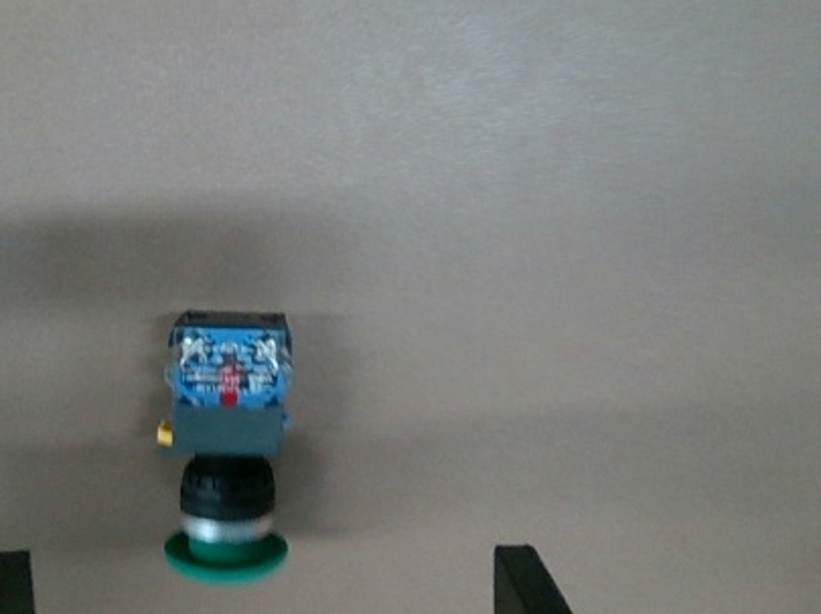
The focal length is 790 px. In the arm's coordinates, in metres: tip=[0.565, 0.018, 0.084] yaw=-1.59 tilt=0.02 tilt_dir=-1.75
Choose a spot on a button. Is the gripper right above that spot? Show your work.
Button: pixel (228, 436)
Where the gripper would land: (271, 462)
Error right in the image: about -0.012 m
Error up in the image: about 0.008 m
Image right, in the arm's axes = (cos(yaw), sin(yaw)) = (cos(-1.59), sin(-1.59)) = (-0.019, -1.000)
Image up, in the arm's axes = (-sin(yaw), cos(yaw)) = (1.000, -0.019)
Move = error right * image right + error up * image up = -0.012 * (-0.019, -1.000) + 0.008 * (1.000, -0.019) = (0.008, 0.012) m
Goal = tip + move = (0.565, 0.018) + (0.008, 0.012) = (0.573, 0.030) m
Distance to move = sqrt(0.008^2 + 0.012^2) = 0.014 m
Lined up (within 0.02 m)? 0.014 < 0.02, so yes
